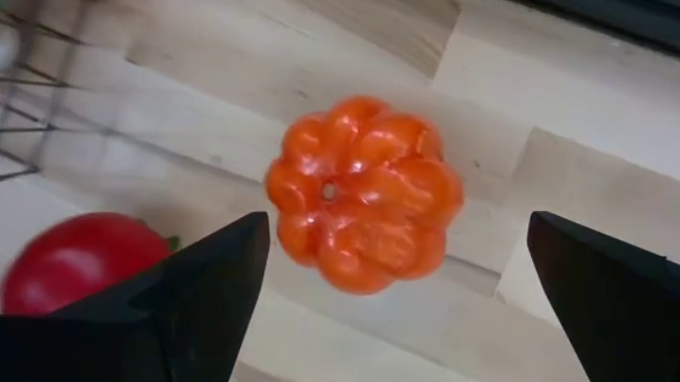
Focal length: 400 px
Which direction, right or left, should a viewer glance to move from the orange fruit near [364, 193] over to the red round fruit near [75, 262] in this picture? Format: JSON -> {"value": "left"}
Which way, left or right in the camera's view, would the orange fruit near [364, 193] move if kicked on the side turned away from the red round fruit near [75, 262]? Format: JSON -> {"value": "left"}
